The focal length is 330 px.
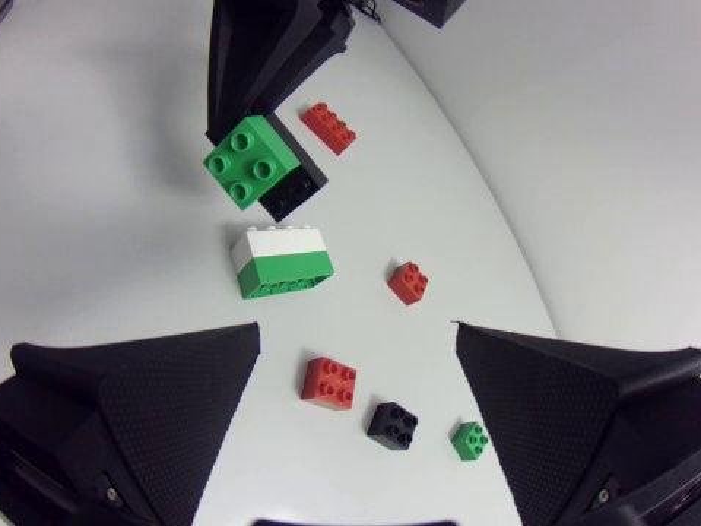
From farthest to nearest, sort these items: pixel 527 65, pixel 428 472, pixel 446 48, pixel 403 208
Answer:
pixel 446 48, pixel 527 65, pixel 403 208, pixel 428 472

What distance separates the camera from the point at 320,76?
431 mm

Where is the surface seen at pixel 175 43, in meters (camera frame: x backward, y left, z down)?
(-0.273, 0.199, -0.241)

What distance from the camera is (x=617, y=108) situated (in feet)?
1.49

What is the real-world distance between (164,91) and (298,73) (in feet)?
0.59

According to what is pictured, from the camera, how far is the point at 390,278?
33.8 centimetres

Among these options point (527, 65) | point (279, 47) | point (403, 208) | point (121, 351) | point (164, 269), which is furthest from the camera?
point (527, 65)

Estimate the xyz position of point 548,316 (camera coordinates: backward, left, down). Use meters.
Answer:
(-0.622, -0.425, 0.120)

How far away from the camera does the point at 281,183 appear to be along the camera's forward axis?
158mm

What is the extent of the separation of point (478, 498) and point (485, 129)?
71.4cm

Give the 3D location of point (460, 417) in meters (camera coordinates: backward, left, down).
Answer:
(-0.316, -0.116, 0.167)

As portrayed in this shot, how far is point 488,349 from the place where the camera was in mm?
90

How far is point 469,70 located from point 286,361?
0.76 metres

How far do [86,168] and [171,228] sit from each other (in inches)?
3.29

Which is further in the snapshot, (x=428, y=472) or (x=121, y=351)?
(x=428, y=472)

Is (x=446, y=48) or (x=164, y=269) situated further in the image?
(x=446, y=48)

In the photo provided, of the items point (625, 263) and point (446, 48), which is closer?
point (625, 263)

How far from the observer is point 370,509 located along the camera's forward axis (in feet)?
0.68

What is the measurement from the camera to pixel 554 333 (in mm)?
612

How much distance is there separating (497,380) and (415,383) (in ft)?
0.75

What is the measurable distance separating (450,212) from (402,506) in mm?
410

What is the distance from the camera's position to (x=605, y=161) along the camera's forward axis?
0.50 m

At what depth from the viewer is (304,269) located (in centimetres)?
23.3
